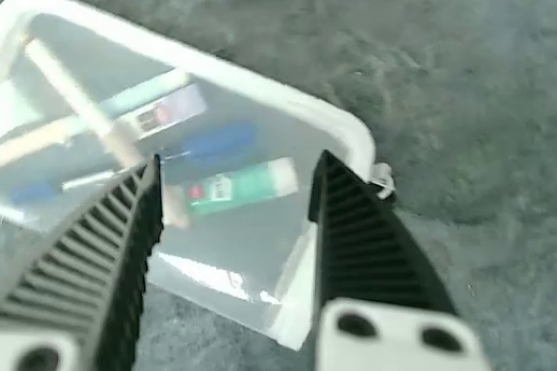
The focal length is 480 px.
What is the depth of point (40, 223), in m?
0.271
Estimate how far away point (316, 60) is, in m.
0.272
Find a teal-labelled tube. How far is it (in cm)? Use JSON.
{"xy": [255, 184], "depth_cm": 26.9}
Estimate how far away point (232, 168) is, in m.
0.270
